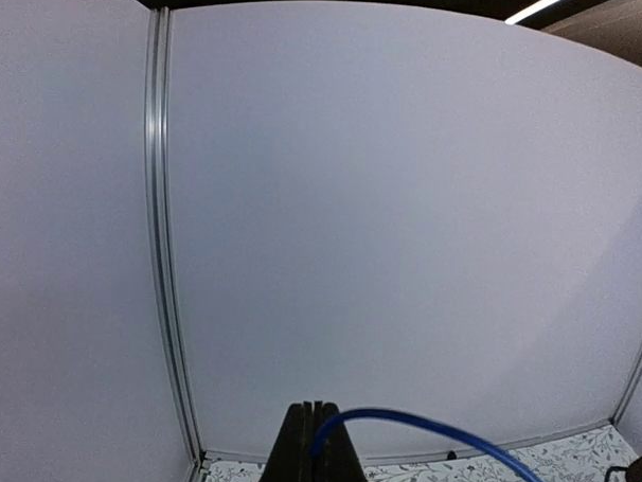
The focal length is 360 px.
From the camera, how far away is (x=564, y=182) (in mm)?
595

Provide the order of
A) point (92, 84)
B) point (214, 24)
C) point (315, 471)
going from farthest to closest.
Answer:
1. point (214, 24)
2. point (92, 84)
3. point (315, 471)

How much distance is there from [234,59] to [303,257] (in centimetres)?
36.2

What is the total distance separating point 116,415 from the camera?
44.1 cm

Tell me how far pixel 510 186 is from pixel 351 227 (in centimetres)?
30.6

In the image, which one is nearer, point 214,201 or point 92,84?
point 92,84

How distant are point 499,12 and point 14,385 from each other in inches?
163.18

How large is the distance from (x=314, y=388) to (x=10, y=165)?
0.649 metres

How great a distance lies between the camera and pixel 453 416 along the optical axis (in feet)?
2.395

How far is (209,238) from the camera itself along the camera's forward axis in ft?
2.026

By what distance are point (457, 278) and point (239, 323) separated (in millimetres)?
417

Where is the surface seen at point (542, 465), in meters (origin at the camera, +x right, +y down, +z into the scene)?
(0.547, 0.551, 0.654)

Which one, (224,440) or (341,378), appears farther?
(224,440)

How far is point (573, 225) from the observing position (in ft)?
2.022

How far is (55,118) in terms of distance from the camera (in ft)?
1.012

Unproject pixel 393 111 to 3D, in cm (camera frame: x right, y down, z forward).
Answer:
(12.1, -21.4, 56.6)

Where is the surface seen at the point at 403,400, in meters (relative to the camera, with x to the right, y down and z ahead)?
(0.178, 0.344, 0.713)

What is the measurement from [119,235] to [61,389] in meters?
0.239

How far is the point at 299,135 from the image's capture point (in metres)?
0.575

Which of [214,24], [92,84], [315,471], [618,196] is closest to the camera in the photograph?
[315,471]

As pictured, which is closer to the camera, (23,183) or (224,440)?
(23,183)

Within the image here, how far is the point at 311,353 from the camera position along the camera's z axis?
0.678 meters

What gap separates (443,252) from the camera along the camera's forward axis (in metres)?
0.628
